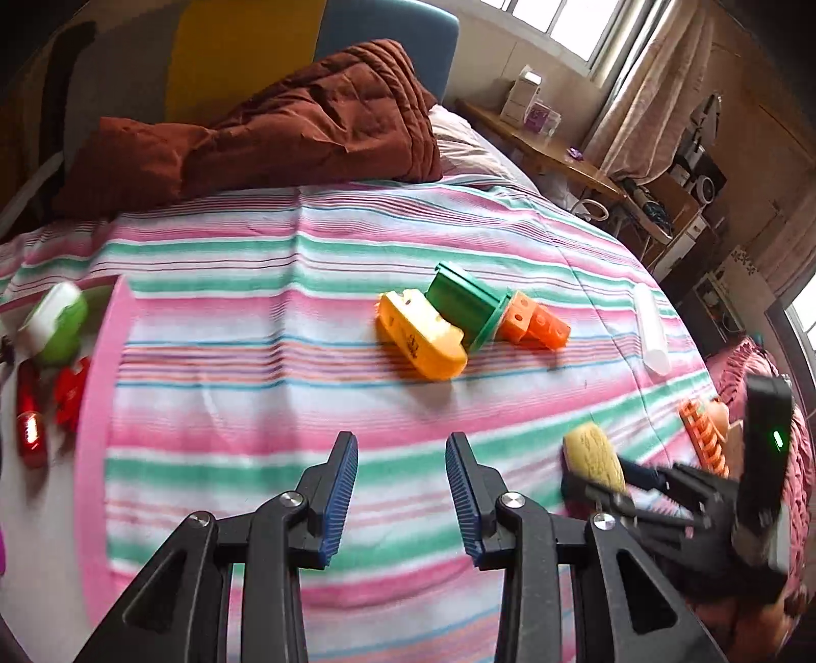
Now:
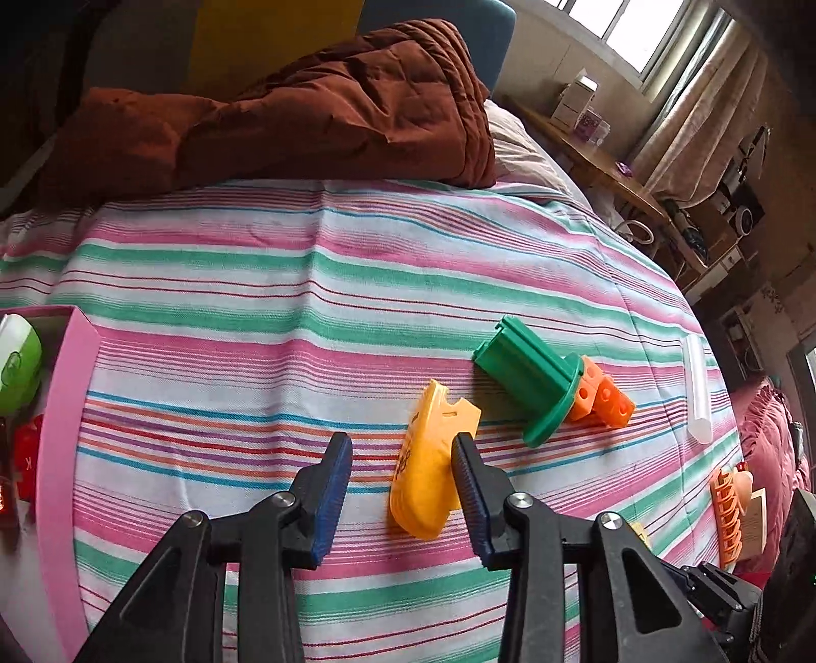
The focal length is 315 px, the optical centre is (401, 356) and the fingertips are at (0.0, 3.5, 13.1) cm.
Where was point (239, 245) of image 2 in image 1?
[239, 235]
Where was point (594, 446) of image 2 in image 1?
[540, 364]
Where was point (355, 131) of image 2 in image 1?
[320, 145]
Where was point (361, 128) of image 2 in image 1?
[325, 143]
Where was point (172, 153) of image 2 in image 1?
[178, 171]
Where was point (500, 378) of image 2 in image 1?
[442, 307]
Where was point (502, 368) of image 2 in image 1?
[445, 299]
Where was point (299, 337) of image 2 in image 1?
[292, 288]
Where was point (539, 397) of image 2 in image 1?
[474, 316]
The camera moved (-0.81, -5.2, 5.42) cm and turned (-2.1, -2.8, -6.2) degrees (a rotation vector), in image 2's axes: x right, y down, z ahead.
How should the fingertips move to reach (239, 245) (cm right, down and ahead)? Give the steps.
Match in image 1: (239, 235)
Lens distortion: too large to triangulate
Depth by eye ≈ 17.4 cm
Right of the camera ≈ -10.4 cm
Down from the camera ≈ -7.2 cm
From the fingertips = (right, down, depth) - fingertips = (-10.4, -7.2, 17.4) - (0.0, 3.5, 13.1) = (-10.4, -10.7, 4.3) cm
Between the fingers? no
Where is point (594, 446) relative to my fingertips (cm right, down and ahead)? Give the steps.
Match in image 1: (540, 364)
Lens distortion: too large to triangulate
Depth by eye ≈ 18.3 cm
Right of the camera ≈ 13.5 cm
Down from the camera ≈ 6.3 cm
From the fingertips = (right, down, depth) - fingertips = (13.5, 6.3, 18.3) - (0.0, 3.5, 13.1) = (13.5, 2.8, 5.2) cm
Between the fingers? no
